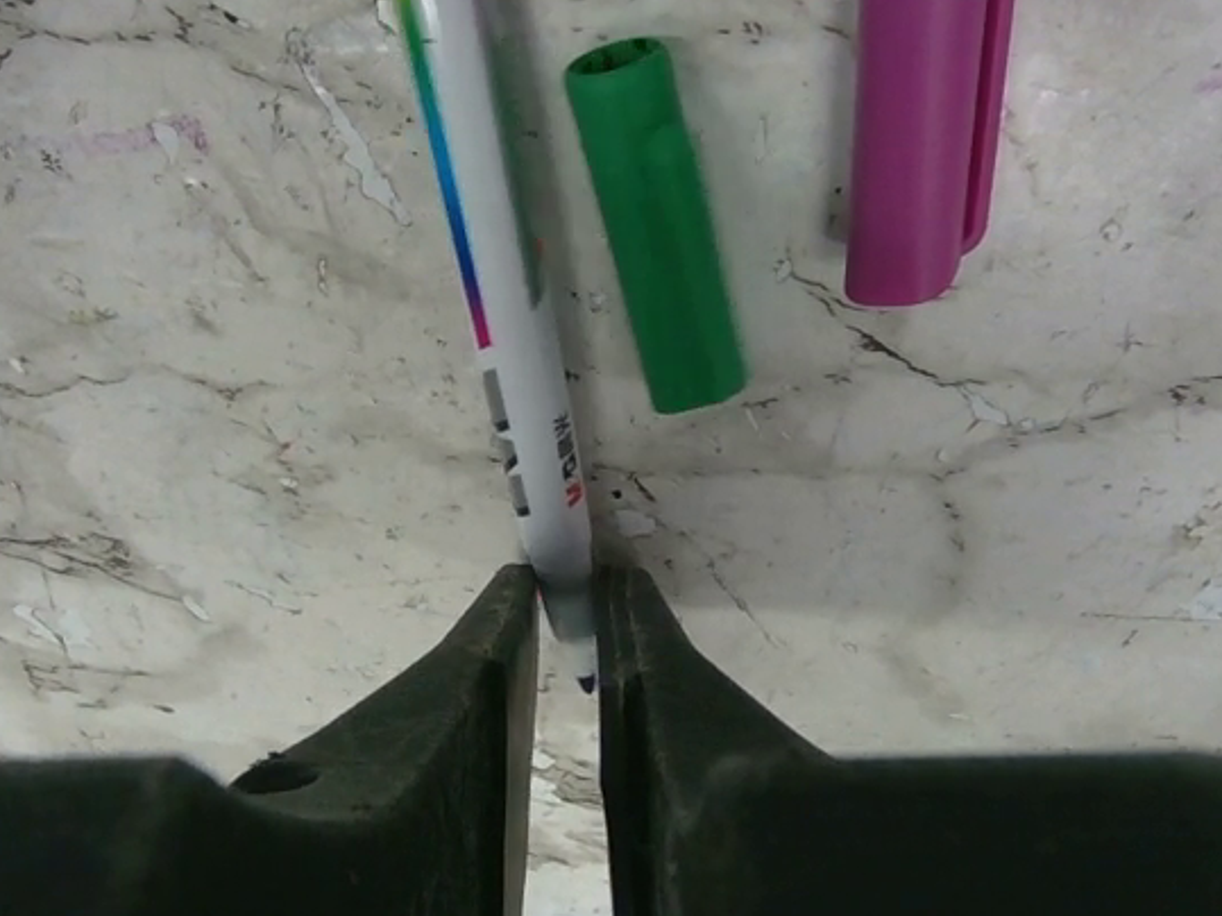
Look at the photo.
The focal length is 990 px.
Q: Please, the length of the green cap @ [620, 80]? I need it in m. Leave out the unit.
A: 0.042
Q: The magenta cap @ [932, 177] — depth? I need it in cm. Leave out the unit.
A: 9.4
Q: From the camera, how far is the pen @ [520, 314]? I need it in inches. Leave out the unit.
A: 4.4
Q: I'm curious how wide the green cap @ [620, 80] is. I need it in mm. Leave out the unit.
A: 11
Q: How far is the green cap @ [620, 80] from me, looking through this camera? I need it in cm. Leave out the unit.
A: 9.5
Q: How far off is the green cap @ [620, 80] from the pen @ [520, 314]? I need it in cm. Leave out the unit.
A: 2.8
